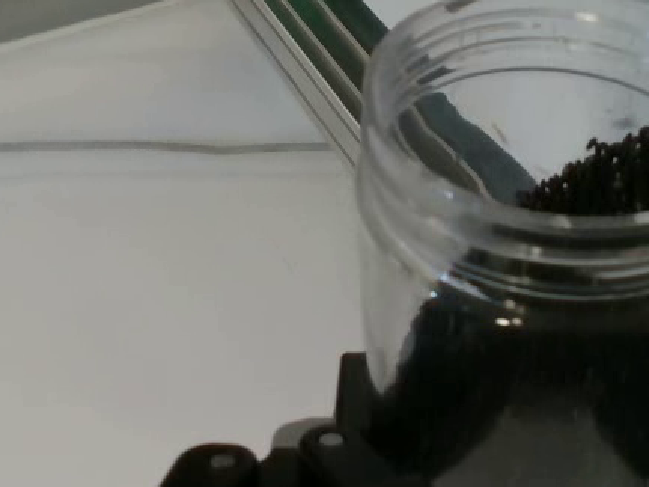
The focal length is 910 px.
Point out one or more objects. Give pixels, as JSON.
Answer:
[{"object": "jar", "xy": [562, 195]}]

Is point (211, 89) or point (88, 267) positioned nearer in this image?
point (88, 267)

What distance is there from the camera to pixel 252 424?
64.5cm

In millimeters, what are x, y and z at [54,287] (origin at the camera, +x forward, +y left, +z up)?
(723, 212, -34)

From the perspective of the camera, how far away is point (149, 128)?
0.838 metres

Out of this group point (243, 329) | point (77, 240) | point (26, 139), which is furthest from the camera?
point (26, 139)

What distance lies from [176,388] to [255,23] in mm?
384

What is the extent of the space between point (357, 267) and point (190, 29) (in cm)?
35.0

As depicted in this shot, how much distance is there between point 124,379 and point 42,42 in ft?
1.348

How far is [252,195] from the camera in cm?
78.6

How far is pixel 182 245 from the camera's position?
0.750m

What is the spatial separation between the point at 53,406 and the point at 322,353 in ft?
0.643

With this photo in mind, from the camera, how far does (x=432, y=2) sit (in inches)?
20.91

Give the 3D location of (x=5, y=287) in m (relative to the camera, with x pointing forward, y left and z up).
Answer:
(0.722, 0.250, -0.034)

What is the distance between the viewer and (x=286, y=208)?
77.6 centimetres

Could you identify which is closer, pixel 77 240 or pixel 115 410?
pixel 115 410

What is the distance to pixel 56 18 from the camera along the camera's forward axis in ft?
3.088

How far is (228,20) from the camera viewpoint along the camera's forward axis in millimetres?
940
